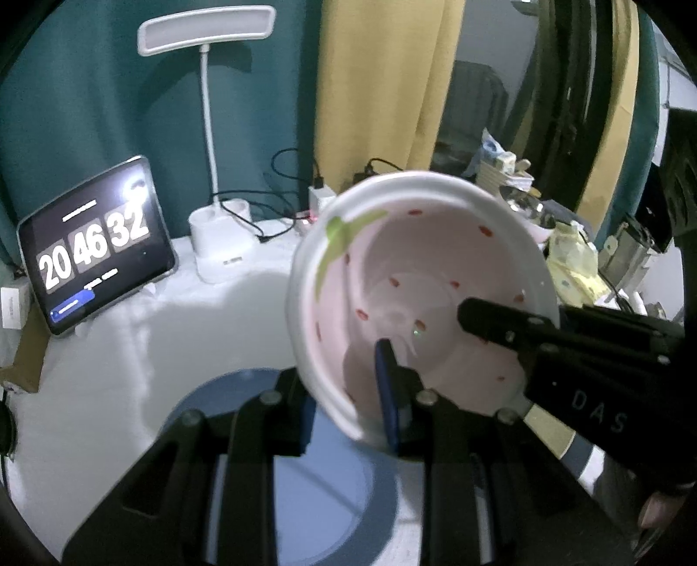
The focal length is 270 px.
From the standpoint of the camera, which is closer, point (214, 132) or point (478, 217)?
point (478, 217)

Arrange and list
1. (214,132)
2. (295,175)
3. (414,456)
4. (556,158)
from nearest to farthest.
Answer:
(414,456), (214,132), (295,175), (556,158)

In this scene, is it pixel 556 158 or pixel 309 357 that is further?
pixel 556 158

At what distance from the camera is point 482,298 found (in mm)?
133

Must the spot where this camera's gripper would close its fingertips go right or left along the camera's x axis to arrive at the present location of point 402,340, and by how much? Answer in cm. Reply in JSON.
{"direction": "right", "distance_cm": 3.0}

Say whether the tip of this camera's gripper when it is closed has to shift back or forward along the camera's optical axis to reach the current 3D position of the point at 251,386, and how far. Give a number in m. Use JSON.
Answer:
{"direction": "forward", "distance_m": 0.074}

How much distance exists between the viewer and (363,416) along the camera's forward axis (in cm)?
8.4

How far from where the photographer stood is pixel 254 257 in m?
0.366

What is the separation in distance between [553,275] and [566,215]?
20.1cm

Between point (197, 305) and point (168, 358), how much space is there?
8.4cm

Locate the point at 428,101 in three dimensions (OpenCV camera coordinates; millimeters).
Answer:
(135, -295, 353)

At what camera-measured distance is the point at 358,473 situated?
168 millimetres

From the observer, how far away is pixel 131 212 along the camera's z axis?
0.269m

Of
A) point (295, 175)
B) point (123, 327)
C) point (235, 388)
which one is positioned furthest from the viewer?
point (295, 175)

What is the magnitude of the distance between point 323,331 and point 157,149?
37.3 cm

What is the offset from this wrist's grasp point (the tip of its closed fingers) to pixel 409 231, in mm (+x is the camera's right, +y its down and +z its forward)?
(32, -60, 2)

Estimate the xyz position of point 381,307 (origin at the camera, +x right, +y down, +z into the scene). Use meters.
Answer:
(0.019, 0.014, 0.141)

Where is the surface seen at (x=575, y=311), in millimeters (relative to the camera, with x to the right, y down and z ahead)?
(117, 16, 98)

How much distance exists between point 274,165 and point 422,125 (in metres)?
0.258

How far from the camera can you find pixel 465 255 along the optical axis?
134 millimetres

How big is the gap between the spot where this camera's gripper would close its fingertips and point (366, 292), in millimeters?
32

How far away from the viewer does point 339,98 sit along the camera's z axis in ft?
1.034

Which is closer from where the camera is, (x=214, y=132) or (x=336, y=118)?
(x=214, y=132)

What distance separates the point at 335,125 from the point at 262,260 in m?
0.227

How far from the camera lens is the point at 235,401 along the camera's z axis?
20.0cm

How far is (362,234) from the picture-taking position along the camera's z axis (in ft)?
0.404

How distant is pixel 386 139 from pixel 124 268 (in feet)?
1.458
